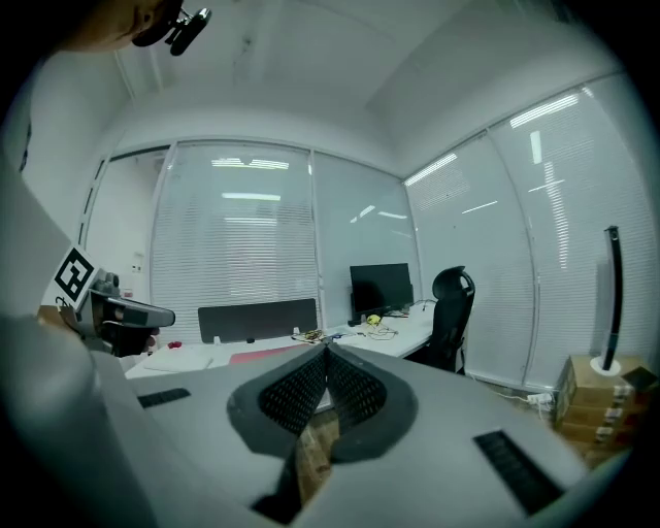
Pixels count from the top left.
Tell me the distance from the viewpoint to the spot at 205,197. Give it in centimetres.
Maybe 90.4 cm.
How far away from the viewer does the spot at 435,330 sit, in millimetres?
The depth is 690 mm.
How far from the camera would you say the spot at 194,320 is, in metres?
Somewhere near 0.798 m.
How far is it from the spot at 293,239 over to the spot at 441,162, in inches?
68.5 in
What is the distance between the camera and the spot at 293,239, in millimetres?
1144 mm from the camera.
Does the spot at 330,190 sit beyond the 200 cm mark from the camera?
no
